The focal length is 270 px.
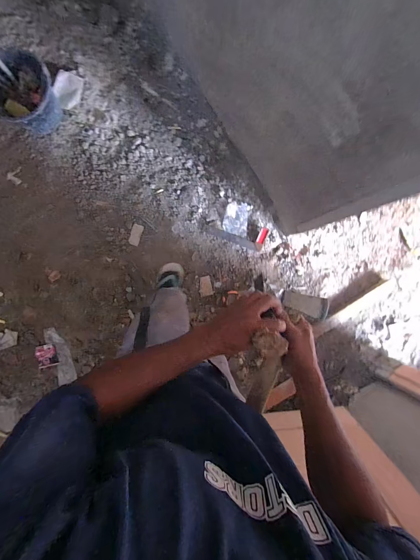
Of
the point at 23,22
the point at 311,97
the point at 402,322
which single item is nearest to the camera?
the point at 311,97

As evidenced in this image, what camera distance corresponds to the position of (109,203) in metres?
1.345

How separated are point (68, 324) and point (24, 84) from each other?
1.106 meters

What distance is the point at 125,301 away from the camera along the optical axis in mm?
1386

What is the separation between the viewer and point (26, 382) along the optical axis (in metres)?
1.367

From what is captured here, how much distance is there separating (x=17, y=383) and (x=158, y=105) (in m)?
1.572

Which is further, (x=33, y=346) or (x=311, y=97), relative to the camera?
(x=33, y=346)

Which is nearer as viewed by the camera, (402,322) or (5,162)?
(5,162)

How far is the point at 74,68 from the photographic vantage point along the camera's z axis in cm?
125.9

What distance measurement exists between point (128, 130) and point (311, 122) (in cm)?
92.8

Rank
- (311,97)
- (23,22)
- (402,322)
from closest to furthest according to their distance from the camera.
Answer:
(311,97) → (23,22) → (402,322)

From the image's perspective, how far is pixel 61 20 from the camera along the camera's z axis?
1.225m

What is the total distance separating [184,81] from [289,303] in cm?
127.5

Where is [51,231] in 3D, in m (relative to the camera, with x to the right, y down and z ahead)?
(-0.799, -0.243, 1.344)

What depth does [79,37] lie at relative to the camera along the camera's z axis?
1236 mm

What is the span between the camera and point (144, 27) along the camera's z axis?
1.262 metres

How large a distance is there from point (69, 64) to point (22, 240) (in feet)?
2.851

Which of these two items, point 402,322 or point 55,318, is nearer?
point 55,318

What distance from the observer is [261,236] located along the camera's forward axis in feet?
4.431

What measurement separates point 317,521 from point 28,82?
166.6 cm

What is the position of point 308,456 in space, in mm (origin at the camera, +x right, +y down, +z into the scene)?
(171, 307, 461)

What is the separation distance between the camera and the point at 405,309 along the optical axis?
1.714 m

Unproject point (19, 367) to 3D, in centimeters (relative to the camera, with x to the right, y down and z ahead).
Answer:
(-98.0, 45.2, 136.8)
